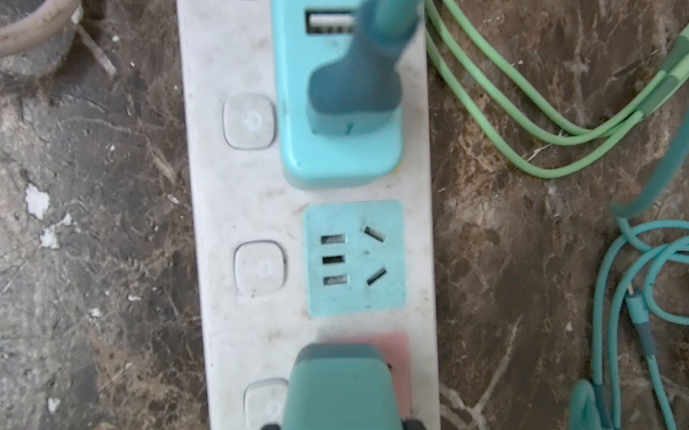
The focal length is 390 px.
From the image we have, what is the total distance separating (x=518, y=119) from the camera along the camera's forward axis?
16.3 cm

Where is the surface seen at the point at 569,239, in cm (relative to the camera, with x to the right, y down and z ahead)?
(10.3, 1.1, 18.0)

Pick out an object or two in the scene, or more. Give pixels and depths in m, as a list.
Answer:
- desk (27, 249): 0.135 m
- power strip (245, 213): 0.120 m

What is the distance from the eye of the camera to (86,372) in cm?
14.0

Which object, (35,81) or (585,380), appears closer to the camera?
(35,81)

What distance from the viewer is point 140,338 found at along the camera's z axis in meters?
0.14

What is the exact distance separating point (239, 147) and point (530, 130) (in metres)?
0.12

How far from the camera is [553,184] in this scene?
17.7cm

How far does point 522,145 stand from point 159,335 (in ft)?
0.54

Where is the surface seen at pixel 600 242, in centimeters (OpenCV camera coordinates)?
(12.0, 1.2, 18.4)

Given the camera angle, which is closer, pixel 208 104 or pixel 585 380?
pixel 208 104

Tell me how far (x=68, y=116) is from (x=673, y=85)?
24.2 centimetres

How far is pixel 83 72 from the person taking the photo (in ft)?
0.45

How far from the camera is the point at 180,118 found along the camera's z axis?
0.14 metres

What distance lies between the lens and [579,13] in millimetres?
176

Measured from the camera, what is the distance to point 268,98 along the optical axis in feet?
0.39

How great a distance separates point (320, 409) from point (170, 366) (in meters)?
0.09

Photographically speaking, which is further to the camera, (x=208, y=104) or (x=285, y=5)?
(x=208, y=104)
